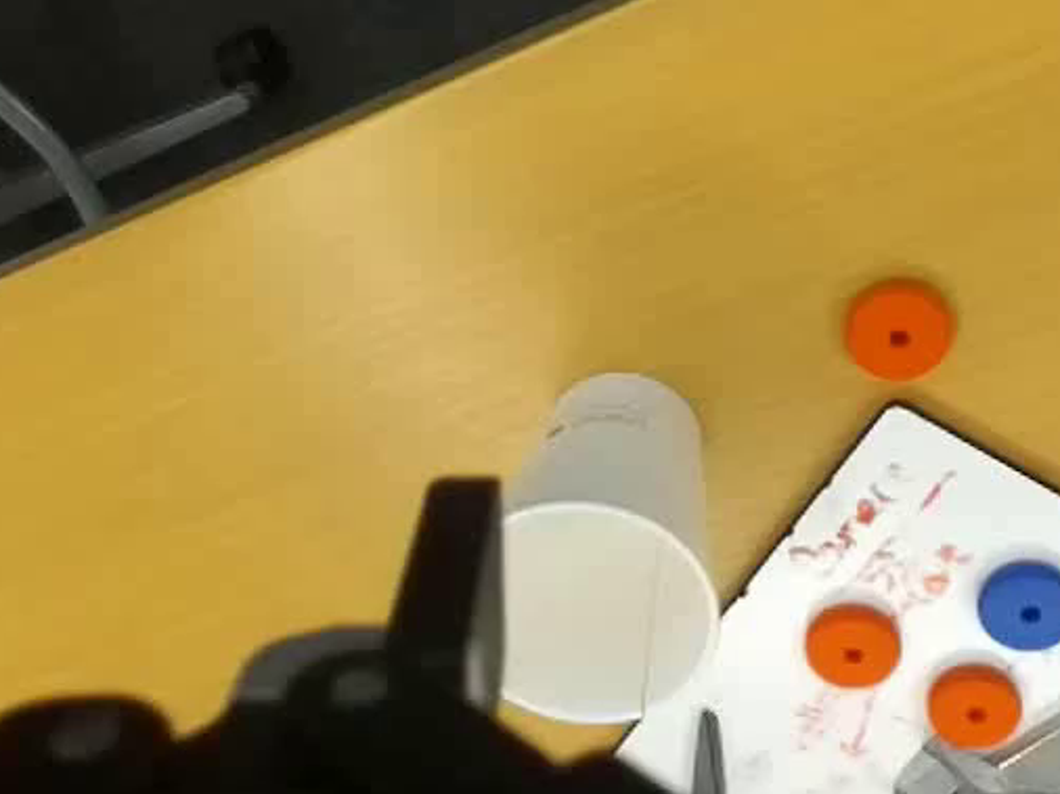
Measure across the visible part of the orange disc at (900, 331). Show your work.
Actual span: about 3.6 cm
Endpoints: (847, 331), (952, 331)
Apparent span = 952 - 847 = 105 px
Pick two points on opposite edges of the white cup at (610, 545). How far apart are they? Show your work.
Actual span: about 12.5 cm
Endpoints: (610, 373), (610, 721)
Apparent span = 721 - 373 = 348 px
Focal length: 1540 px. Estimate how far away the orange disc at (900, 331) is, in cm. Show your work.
Depth = focal length * actual span / apparent span = 1540 * 3.6 / 105 = 52.8 cm
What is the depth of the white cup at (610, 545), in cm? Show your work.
Depth = focal length * actual span / apparent span = 1540 * 12.5 / 348 = 55.3 cm
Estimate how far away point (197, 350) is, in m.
0.600
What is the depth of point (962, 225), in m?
0.529
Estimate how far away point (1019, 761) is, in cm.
61.7
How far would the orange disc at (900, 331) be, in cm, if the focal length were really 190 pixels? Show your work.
Depth = focal length * actual span / apparent span = 190 * 3.6 / 105 = 6.5 cm
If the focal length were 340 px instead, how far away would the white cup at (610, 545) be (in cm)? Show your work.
Depth = focal length * actual span / apparent span = 340 * 12.5 / 348 = 12.2 cm
